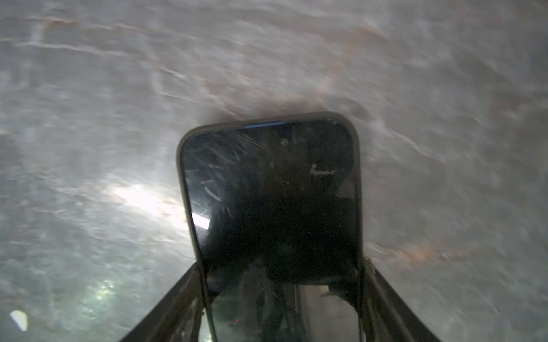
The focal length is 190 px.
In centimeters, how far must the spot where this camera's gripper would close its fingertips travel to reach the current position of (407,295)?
6.8

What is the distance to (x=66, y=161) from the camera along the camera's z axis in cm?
9.2

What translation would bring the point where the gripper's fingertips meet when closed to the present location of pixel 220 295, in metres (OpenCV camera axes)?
(-0.026, 0.005, -0.008)

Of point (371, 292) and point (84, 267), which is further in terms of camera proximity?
point (84, 267)

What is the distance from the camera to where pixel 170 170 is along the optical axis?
0.301 feet

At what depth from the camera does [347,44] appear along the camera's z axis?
0.268ft

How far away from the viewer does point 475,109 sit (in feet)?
0.278

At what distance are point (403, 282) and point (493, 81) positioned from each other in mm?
96

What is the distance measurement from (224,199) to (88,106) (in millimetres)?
75

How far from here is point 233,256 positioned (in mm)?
84

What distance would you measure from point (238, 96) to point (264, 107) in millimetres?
12

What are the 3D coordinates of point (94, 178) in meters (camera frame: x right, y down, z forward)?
(-0.090, 0.006, 0.093)

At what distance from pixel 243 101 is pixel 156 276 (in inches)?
3.77

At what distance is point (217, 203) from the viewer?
8.1 centimetres

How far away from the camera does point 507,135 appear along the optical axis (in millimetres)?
86

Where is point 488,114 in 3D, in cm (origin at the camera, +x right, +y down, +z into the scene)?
(9.1, -2.0, 8.5)

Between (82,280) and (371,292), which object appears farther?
(82,280)

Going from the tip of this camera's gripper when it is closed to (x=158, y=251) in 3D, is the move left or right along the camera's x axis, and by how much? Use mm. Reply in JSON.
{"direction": "left", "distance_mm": 62}

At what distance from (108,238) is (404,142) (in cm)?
15.1

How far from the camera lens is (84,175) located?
93 mm

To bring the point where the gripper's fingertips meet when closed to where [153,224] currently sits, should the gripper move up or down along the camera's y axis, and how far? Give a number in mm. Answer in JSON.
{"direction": "up", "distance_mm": 22}

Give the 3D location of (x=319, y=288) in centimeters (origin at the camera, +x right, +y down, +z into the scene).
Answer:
(1.7, 5.1, 8.5)

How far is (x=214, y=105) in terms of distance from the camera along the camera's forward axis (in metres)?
0.087

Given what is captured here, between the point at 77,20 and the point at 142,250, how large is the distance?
10.1cm
